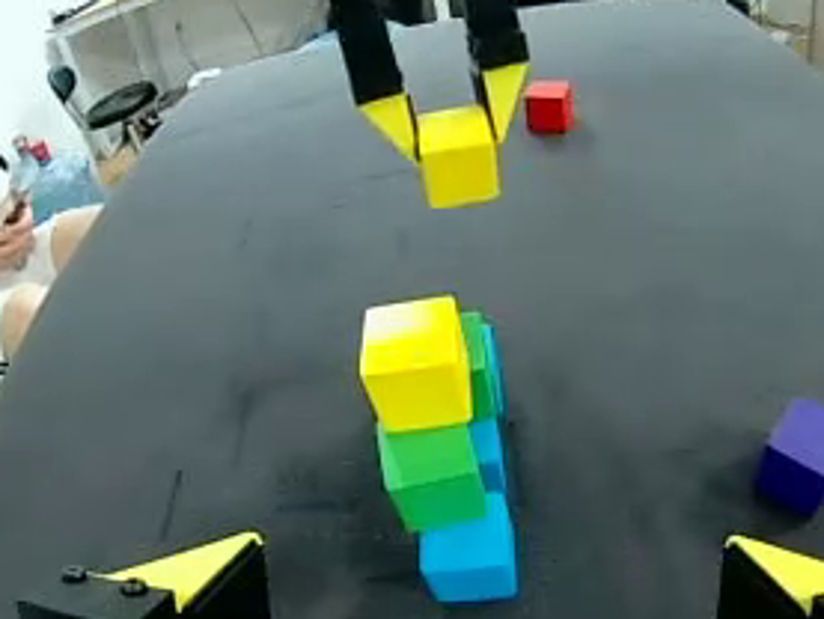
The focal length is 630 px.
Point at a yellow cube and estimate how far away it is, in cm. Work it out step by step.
Position in the image: (417, 391)
Edges: (405, 301), (423, 428)
Apparent size = sqrt((423 - 405)**2 + (428 - 301)**2) = 128 px
True size ~ 4.2 cm
Depth = focal length * true size / apparent size = 630 * 4.2 / 128 = 20.7 cm
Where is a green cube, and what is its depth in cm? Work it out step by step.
Position in the image: (432, 474)
Edges: (384, 484), (477, 465)
Apparent size = sqrt((477 - 384)**2 + (484 - 465)**2) = 95 px
True size ~ 3.1 cm
Depth = focal length * true size / apparent size = 630 * 3.1 / 95 = 20.6 cm
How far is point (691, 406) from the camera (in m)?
0.271
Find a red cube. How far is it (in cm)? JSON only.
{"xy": [551, 96], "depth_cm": 44.5}
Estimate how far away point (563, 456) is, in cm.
26.1
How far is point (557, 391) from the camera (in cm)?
28.8
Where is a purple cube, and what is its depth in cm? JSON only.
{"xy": [813, 438], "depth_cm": 21.5}
